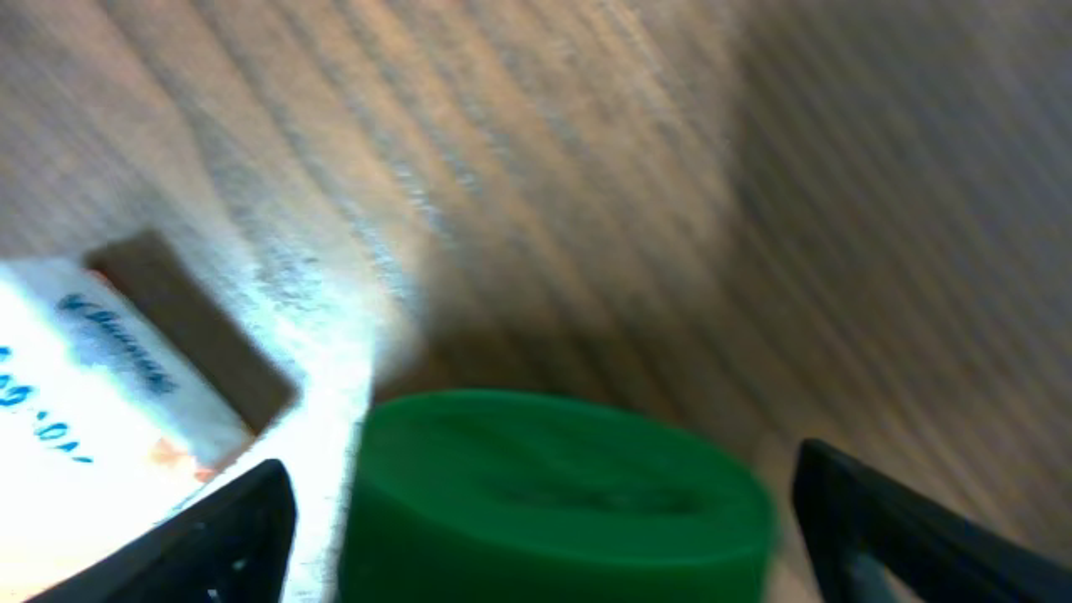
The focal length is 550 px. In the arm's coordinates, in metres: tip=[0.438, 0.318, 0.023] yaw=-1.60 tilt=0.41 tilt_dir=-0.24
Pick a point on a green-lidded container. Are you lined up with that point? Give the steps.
Green-lidded container: at (541, 499)
Spot straight below the gripper: (524, 470)
Error right in the picture ≈ 0.003 m
Error up in the picture ≈ -0.005 m
Picture right, in the arm's axes = (cos(yaw), sin(yaw)) = (cos(-1.60), sin(-1.60)) = (-0.029, -1.000)
Picture up, in the arm's axes = (-sin(yaw), cos(yaw)) = (1.000, -0.029)
Move = error right × picture right + error up × picture up = 0.003 × (-0.029, -1.000) + (-0.005) × (1.000, -0.029) = (-0.005, -0.003) m
Goal = tip + move = (0.438, 0.318) + (-0.005, -0.003) = (0.433, 0.315) m
Distance to move = √((-0.005)² + (-0.003)²) = 0.006 m
Lined up (within 0.02 m)? 0.006 < 0.02, so yes
